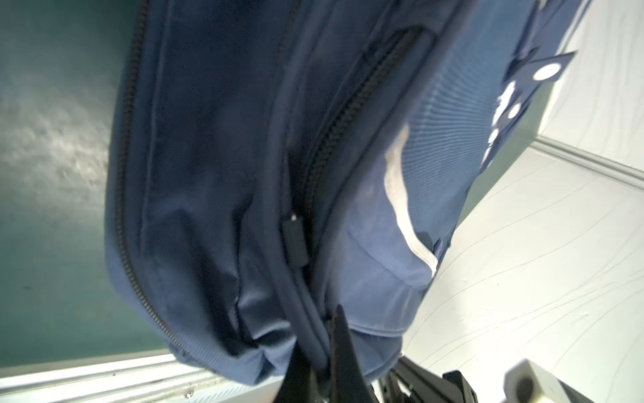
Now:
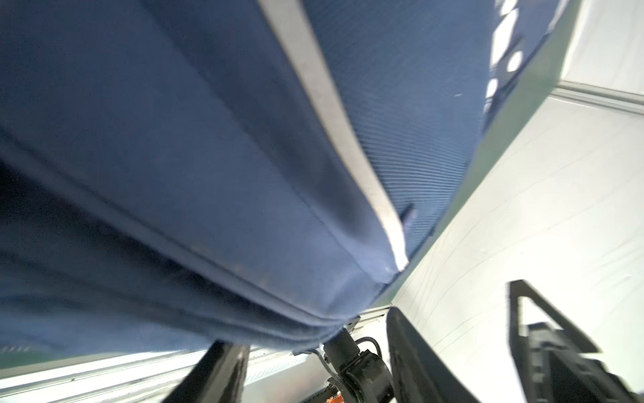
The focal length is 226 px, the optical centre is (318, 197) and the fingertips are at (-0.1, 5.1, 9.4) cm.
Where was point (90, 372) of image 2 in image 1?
[127, 369]
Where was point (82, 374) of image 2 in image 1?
[121, 370]
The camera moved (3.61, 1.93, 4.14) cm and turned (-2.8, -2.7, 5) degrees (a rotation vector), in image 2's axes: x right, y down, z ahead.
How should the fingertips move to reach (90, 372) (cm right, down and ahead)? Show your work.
Same point in image 1: (127, 369)
Lens distortion: small
With the camera's turn undone = (127, 369) rotated by (2.8, 2.7, -5) degrees = (165, 361)
Disparity in x = 165 - 90 = 75 px
Pixels from centre = 165 - 318 = -153 px
Depth = (focal length × move right - pixels from centre × move ahead) / disparity = (226 × 3.61 - (-153) × 4.14) / 75 = (815.86 - (-633.42)) / 75 = 1449.28 / 75 = 19.3 cm
Right of the camera ≈ -19.6 cm
Down from the camera ≈ 14.0 cm
Offset = (right, down, depth) - fingertips = (-19.6, 14.0, 19.3) - (-0.1, 5.1, 9.4) = (-19.5, 8.9, 9.9) cm
Between the fingers? no
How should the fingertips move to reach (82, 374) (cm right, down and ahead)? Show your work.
Same point in image 1: (121, 370)
Lens distortion: small
With the camera's turn undone = (121, 370) rotated by (2.8, 2.7, -5) degrees = (159, 362)
Disparity in x = 159 - 82 = 77 px
Pixels from centre = 159 - 318 = -159 px
Depth = (focal length × move right - pixels from centre × move ahead) / disparity = (226 × 3.61 - (-159) × 4.14) / 77 = (815.86 - (-658.26)) / 77 = 1474.12 / 77 = 19.1 cm
Right of the camera ≈ -20.1 cm
Down from the camera ≈ 14.1 cm
Offset = (right, down, depth) - fingertips = (-20.1, 14.1, 19.1) - (-0.1, 5.1, 9.4) = (-20.0, 9.0, 9.7) cm
Between the fingers? no
